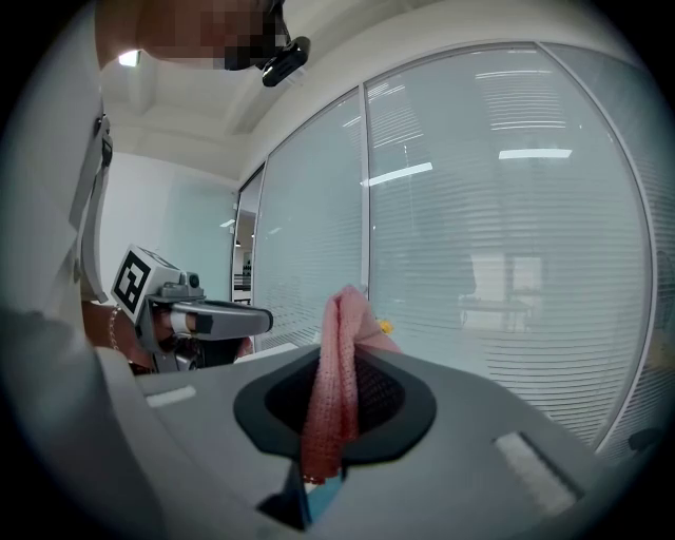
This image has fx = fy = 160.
Of point (276, 179) and point (345, 352), the one in front from the camera's view is point (345, 352).
Of point (397, 294) and point (258, 286), the one in front from the camera's view is point (397, 294).
Of point (256, 236) and point (214, 213), the one in front from the camera's view is point (256, 236).
